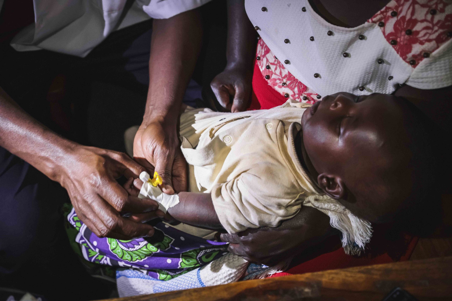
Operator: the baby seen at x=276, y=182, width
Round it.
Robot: 20 centimetres.
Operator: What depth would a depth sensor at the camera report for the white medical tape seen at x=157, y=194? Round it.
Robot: 52 centimetres.
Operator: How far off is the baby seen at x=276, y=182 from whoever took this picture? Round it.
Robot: 48 centimetres.
